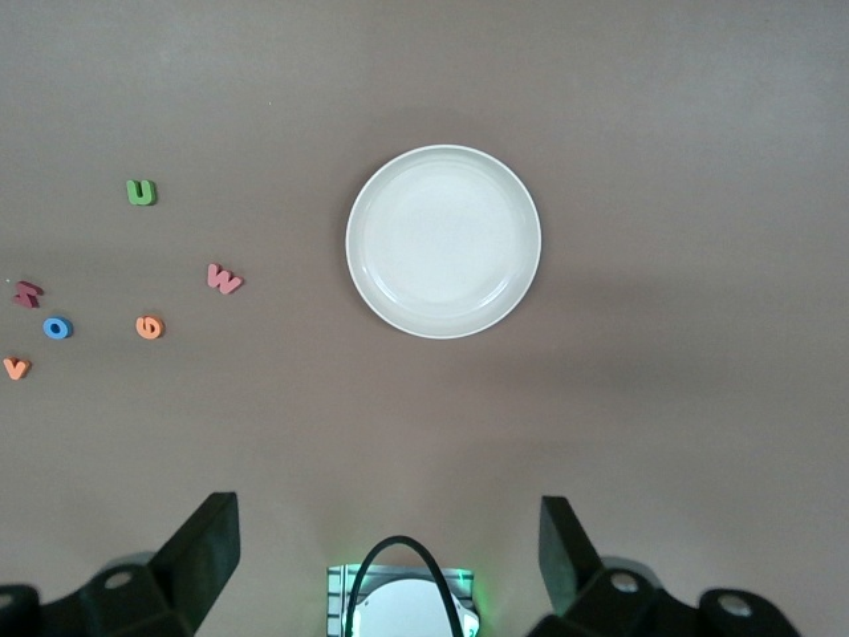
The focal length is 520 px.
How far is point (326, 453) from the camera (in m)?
0.625
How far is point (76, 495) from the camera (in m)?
0.633
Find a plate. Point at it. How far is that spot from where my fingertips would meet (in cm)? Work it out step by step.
Where the fingertips would meet: at (393, 507), depth ≈ 16.4 cm
Plate: at (443, 239), depth ≈ 54.0 cm
Ahead = object depth − fingertip depth = 54.0 − 16.4 = 37.6 cm
Right of the fingertips ≈ 2.8 cm
Down from the fingertips ≈ -14.5 cm
Total distance = √(ahead² + right² + down²) = √(37.6² + 2.8² + (-14.5)²) = 40.4 cm
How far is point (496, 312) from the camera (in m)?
0.554
